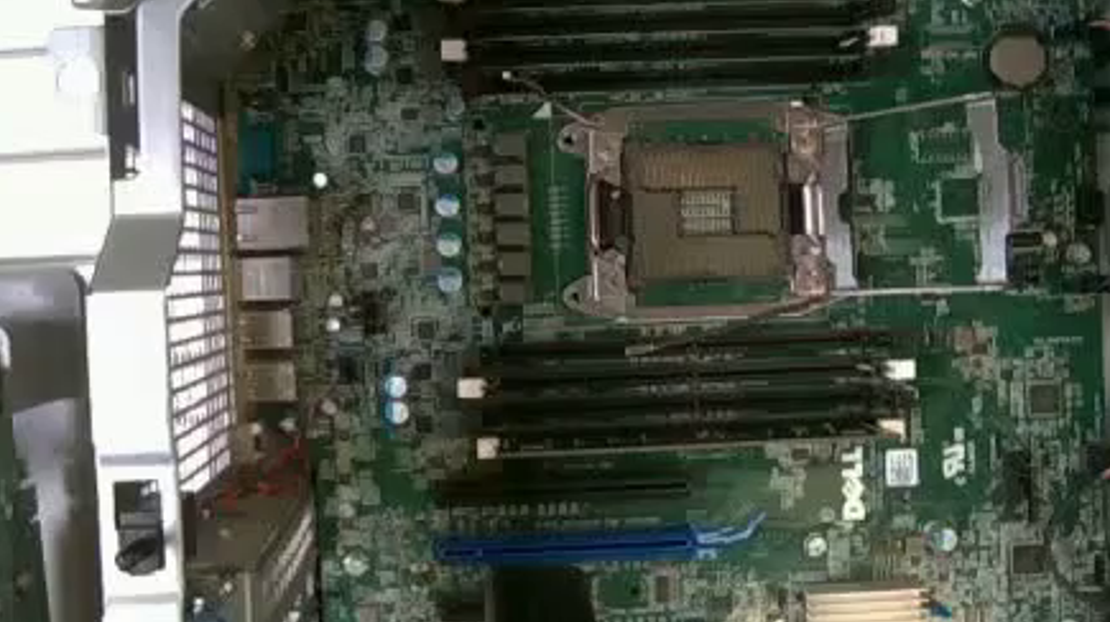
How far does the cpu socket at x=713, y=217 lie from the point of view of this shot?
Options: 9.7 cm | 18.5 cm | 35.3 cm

35.3 cm

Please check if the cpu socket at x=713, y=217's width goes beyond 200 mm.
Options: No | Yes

No

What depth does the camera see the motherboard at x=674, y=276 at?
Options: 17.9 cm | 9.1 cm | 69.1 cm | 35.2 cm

35.2 cm

